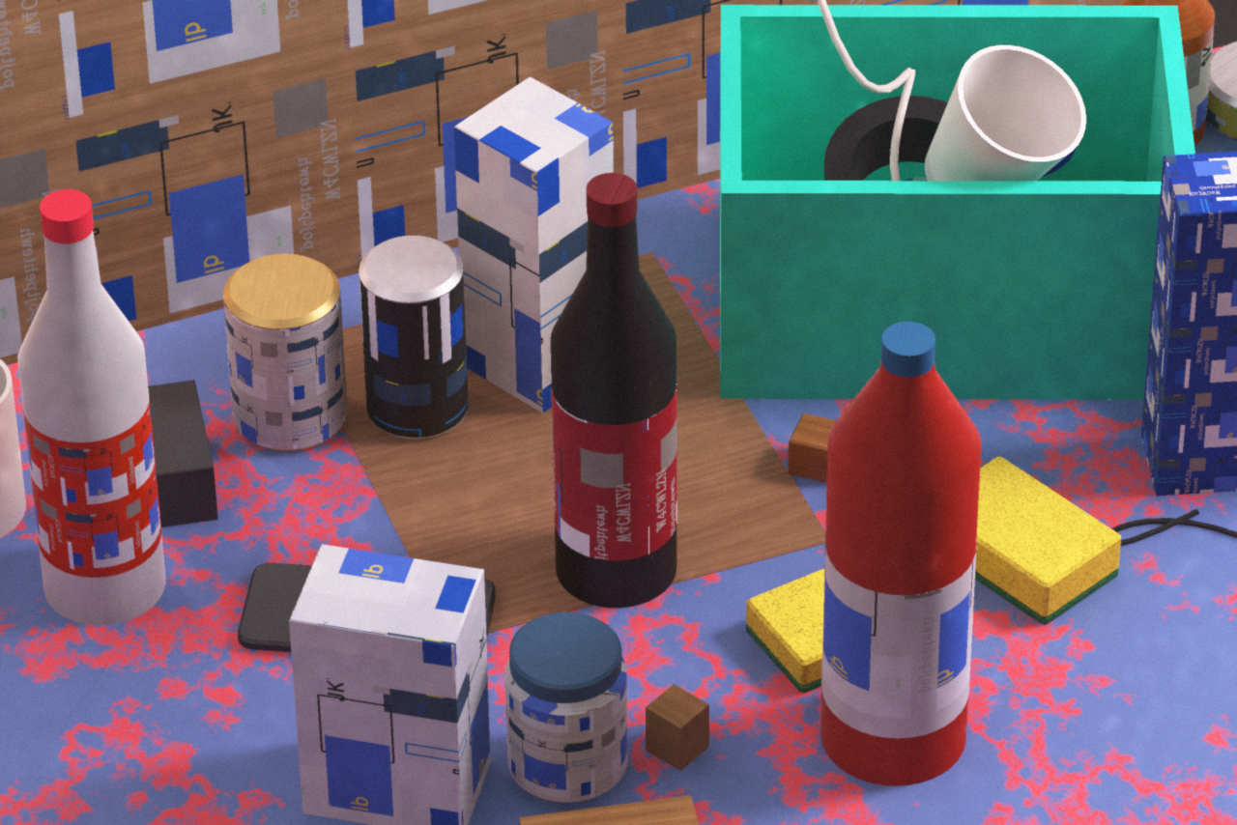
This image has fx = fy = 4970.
A straight line from the bottle at [900, 570] to the box at [182, 455] would be 0.52 meters long.
In this image, the depth of the bottle at [900, 570] is roughly 2.85 meters.
The jar at [566, 707] has a depth from the camera of 2.90 meters.
The camera is separated from the box at [182, 455] by 3.12 meters.
